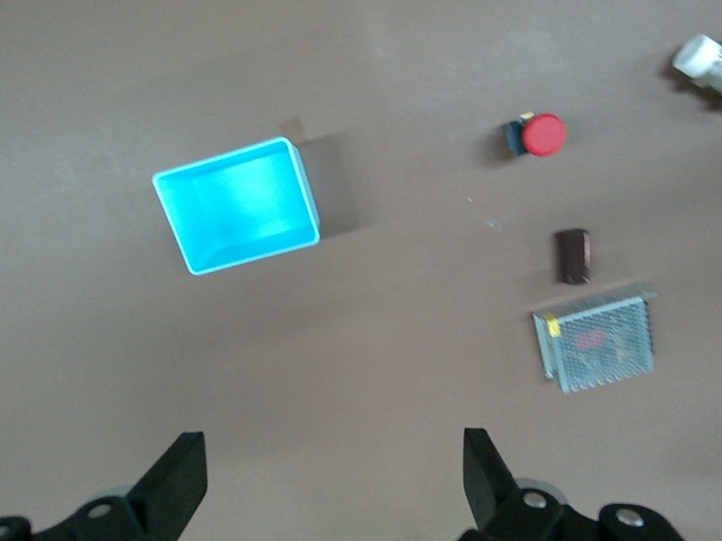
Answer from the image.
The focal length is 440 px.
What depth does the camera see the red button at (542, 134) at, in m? approx. 0.407 metres
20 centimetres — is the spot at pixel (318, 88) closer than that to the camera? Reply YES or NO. NO
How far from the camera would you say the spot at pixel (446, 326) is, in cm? approx. 54.8 centimetres
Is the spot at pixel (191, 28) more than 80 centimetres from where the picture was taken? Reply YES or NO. NO
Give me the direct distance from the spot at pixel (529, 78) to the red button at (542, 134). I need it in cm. approx. 9.7 centimetres
